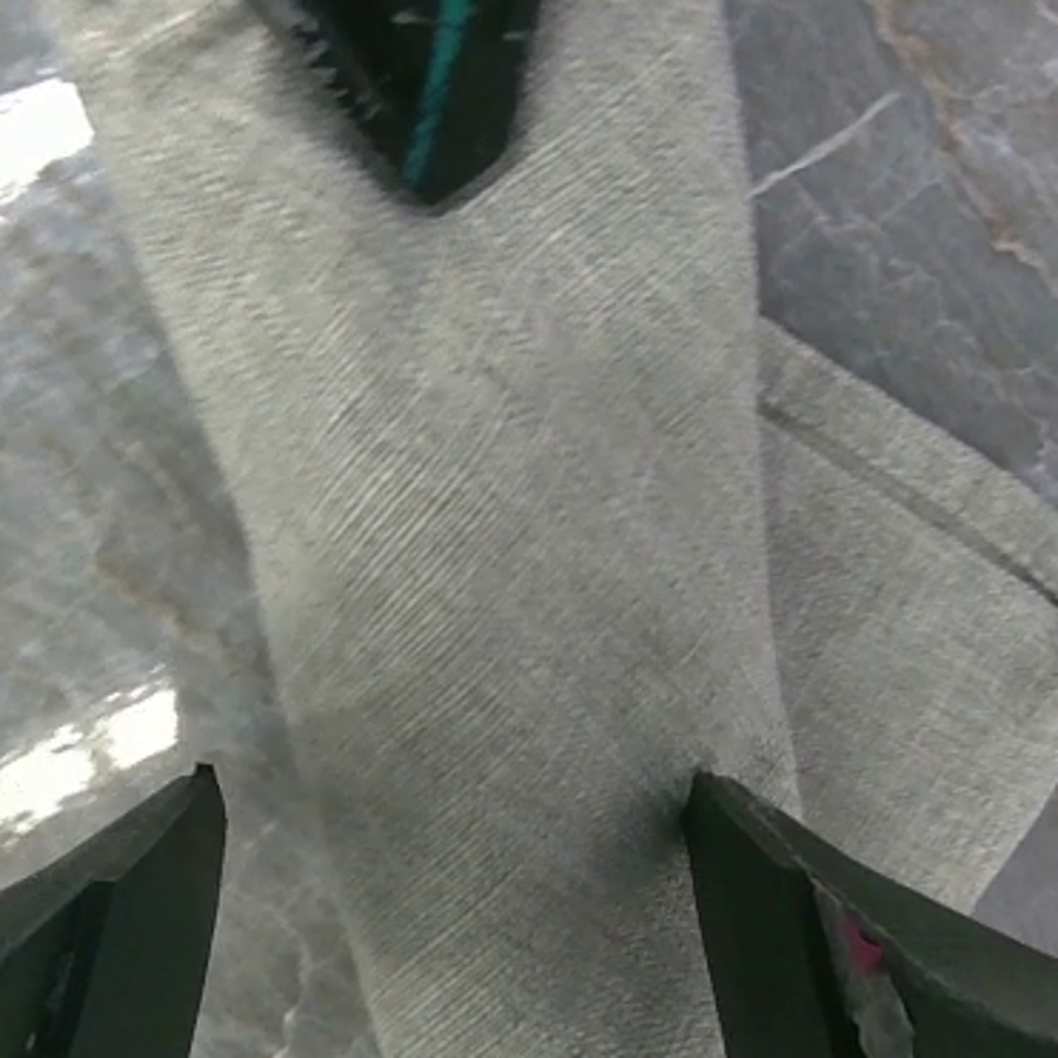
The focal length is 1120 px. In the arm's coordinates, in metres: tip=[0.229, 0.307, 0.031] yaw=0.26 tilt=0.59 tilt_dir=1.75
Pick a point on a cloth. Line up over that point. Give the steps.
Cloth: pixel (483, 412)
Spot straight below the gripper: (453, 805)
Gap right in the image ≈ 0.003 m
Gap up in the image ≈ 0.052 m
Image right, in the arm's axes = (cos(yaw), sin(yaw)) = (cos(0.26), sin(0.26)) = (0.966, 0.257)
Image up, in the arm's axes = (-sin(yaw), cos(yaw)) = (-0.257, 0.966)
Move = gap right × image right + gap up × image up = 0.003 × (0.966, 0.257) + 0.052 × (-0.257, 0.966) = (-0.010, 0.051) m
Target = tip + move = (0.229, 0.307) + (-0.010, 0.051) = (0.219, 0.358) m
Length of the move = √((-0.010)² + 0.051²) = 0.052 m
Lined up to begin with (within 0.02 m)? 0.052 ≥ 0.02, so no
